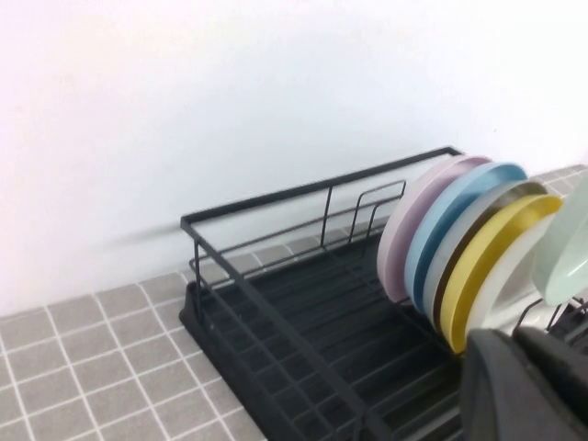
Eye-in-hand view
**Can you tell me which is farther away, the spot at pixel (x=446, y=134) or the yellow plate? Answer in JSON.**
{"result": "spot at pixel (x=446, y=134)"}

